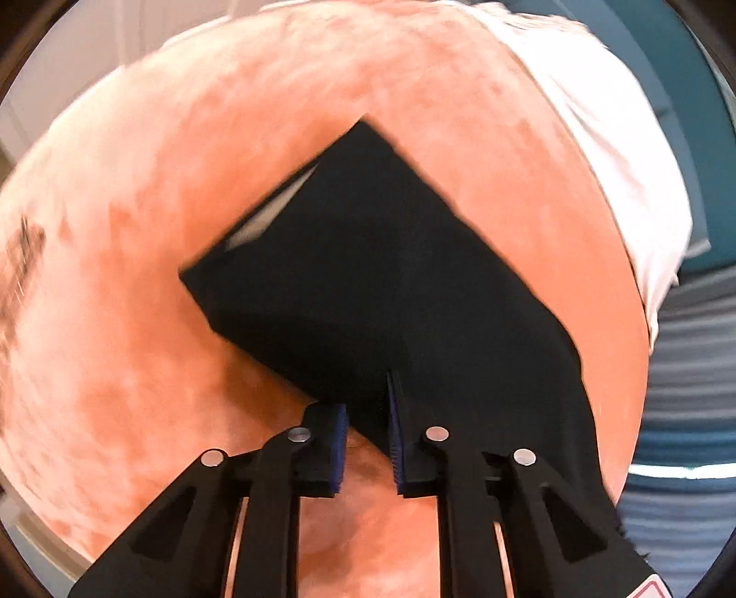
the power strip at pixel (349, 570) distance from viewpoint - Not visible.
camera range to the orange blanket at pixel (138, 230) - 12.3cm.
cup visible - No.
